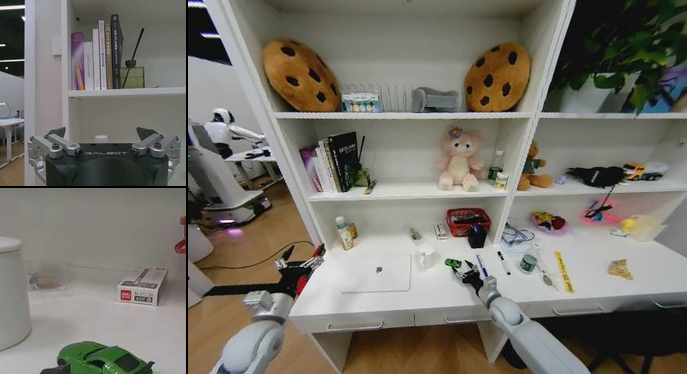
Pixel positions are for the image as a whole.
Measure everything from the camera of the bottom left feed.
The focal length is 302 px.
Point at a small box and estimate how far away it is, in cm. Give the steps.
Location: (142, 285)
Edge pixels: (119, 282), (161, 287)
Apparent size = sqrt((161 - 119)^2 + (287 - 282)^2) = 42 px
Actual size ≈ 6.1 cm
Distance from the camera = focal length * actual size / apparent size = 302 * 6.1 / 42 = 43.9 cm
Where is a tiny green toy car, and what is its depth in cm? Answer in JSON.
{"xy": [107, 367], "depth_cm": 21.5}
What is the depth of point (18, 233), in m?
0.657
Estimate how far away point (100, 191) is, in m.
0.571
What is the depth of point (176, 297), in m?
0.448
